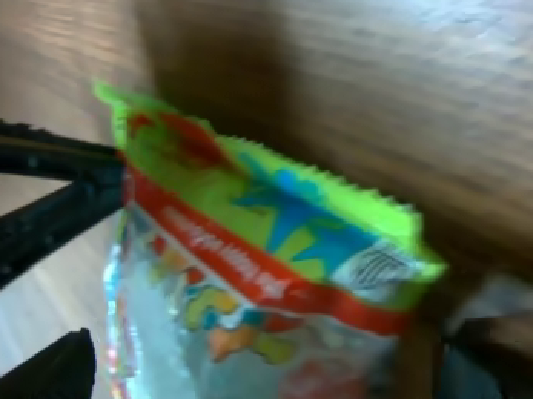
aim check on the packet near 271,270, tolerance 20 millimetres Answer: Yep
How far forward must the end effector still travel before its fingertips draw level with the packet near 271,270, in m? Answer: 0.015 metres
